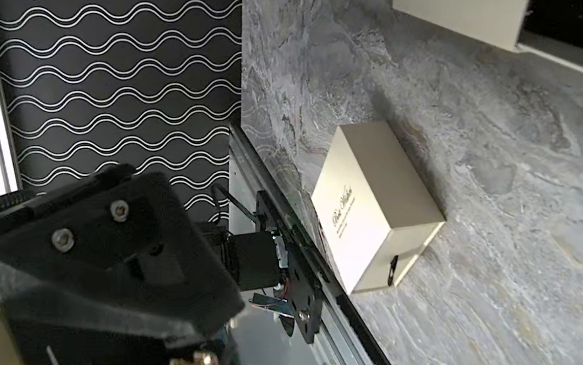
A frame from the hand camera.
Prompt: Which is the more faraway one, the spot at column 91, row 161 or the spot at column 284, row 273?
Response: spot at column 91, row 161

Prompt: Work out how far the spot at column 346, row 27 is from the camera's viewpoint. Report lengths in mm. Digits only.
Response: 356

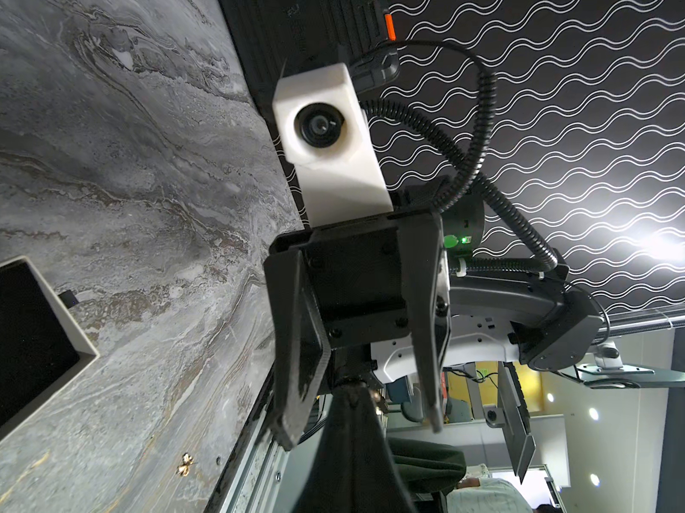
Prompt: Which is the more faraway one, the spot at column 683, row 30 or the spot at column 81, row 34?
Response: spot at column 683, row 30

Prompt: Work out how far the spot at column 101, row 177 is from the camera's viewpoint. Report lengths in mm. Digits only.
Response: 255

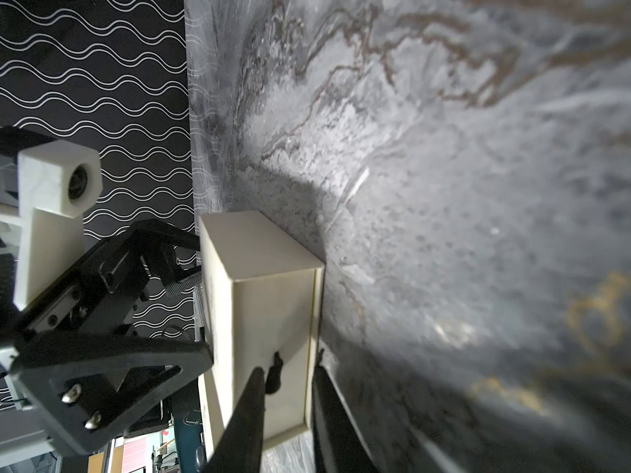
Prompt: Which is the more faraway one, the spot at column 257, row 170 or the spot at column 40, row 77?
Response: spot at column 40, row 77

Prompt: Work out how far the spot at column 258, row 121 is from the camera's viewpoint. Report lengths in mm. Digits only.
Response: 148

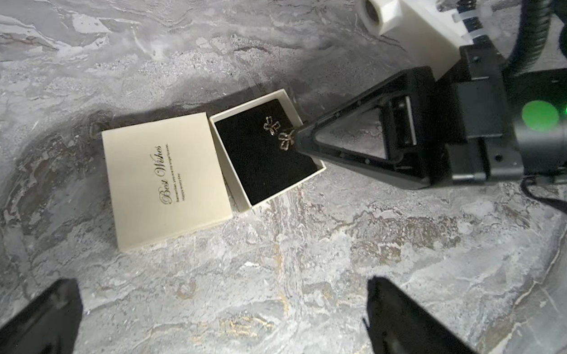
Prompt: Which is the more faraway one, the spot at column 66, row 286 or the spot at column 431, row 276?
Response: spot at column 431, row 276

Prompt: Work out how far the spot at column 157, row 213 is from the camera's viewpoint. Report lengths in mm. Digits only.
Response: 198

